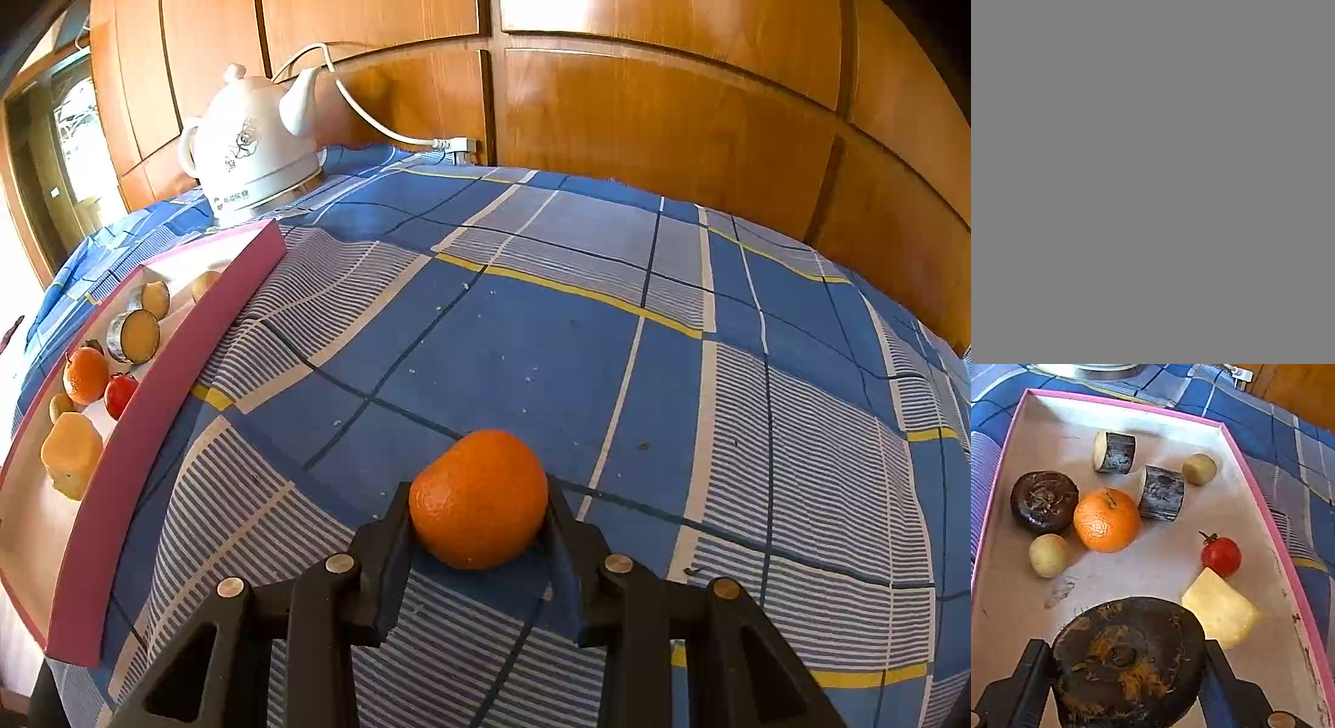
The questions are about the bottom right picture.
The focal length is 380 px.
(1) how wide would u say the tangerine at pixel (1106,519) is
Roughly is fine.
Solution: About 4cm
(2) The pink-rimmed tray at pixel (1237,516) — depth? Roughly is fine.
Solution: About 29cm
(3) How far into the scene is the tangerine at pixel (1106,519), counting from the camera? Roughly is fine.
Solution: About 21cm
(4) How far from the camera would you say the cherry tomato at pixel (1221,555) is? Roughly is fine.
Solution: About 23cm
